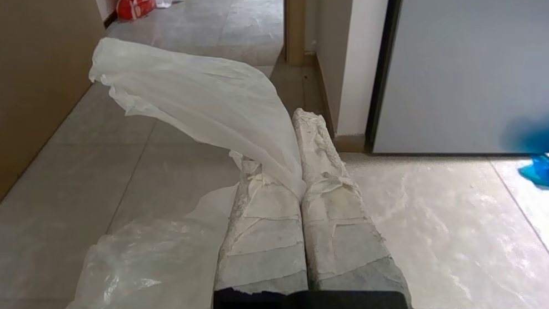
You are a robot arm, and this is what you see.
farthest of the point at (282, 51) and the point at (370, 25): the point at (282, 51)
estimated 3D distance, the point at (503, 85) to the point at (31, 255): 56 inches
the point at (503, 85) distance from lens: 42 inches
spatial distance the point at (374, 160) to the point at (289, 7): 32 inches
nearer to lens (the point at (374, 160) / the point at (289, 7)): the point at (374, 160)
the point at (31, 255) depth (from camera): 38 inches
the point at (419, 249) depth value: 39 inches
